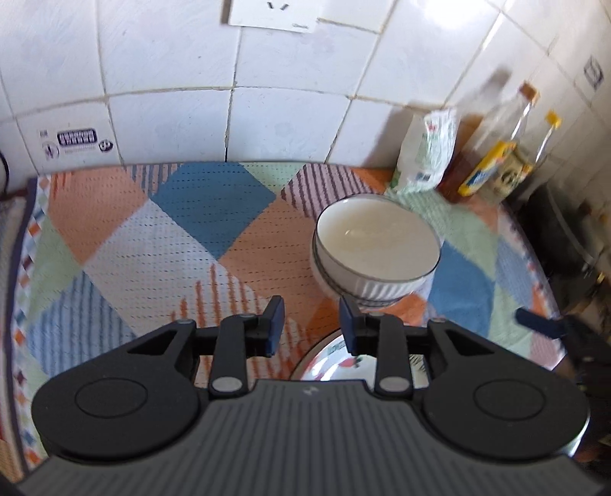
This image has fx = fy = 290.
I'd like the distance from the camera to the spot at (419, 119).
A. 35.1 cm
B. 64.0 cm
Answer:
A
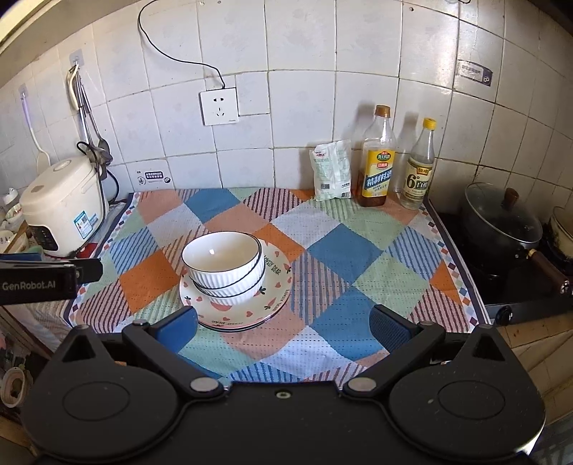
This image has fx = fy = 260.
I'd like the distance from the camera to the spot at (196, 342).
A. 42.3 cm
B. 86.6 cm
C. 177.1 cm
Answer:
A
